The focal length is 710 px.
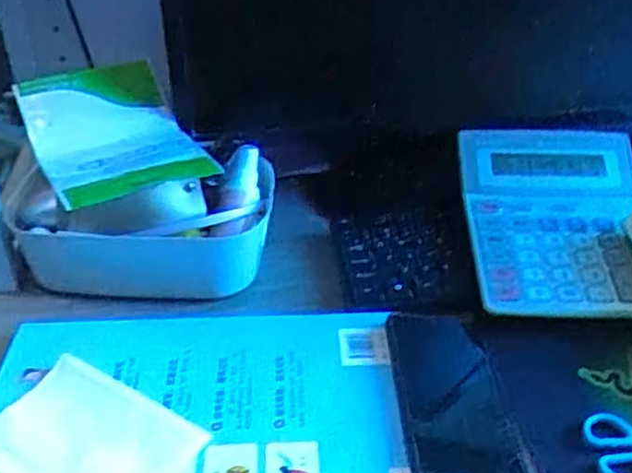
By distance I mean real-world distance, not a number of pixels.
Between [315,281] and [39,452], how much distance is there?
0.251m

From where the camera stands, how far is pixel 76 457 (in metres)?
0.450

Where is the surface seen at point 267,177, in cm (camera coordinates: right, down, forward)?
(-4.3, -5.2, 62.6)

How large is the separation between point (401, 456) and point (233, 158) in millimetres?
280

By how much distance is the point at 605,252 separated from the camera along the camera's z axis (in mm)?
596

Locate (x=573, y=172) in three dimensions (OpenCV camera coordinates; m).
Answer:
(0.240, -0.059, 0.657)

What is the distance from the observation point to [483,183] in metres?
0.638

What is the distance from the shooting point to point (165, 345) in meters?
0.533

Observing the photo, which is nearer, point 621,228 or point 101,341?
point 101,341

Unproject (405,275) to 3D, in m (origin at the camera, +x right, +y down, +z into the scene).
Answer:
(0.075, 0.032, 0.590)

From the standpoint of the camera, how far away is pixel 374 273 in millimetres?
596

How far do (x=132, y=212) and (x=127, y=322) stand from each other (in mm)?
86

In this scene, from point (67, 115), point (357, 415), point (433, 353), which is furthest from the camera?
point (67, 115)

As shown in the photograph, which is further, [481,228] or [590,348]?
[481,228]

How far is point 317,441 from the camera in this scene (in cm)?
46.6

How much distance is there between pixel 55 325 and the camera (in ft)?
1.801

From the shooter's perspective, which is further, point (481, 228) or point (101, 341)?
point (481, 228)

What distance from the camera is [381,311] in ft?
1.846

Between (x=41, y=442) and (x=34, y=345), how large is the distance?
0.328 feet

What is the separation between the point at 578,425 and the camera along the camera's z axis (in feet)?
1.572

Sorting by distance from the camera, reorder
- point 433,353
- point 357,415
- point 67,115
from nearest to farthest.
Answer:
point 357,415
point 433,353
point 67,115

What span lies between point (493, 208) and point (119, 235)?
0.317m

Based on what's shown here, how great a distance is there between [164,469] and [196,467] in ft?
0.063
